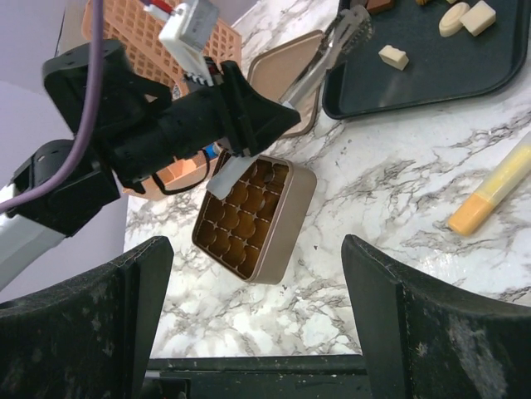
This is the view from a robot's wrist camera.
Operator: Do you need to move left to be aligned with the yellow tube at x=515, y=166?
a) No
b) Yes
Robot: a) No
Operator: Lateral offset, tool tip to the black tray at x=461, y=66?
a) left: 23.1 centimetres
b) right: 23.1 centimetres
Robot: b) right: 23.1 centimetres
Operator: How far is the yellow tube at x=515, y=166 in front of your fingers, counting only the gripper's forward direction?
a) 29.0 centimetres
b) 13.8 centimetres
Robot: b) 13.8 centimetres
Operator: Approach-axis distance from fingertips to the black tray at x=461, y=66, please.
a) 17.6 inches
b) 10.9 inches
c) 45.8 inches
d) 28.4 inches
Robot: b) 10.9 inches
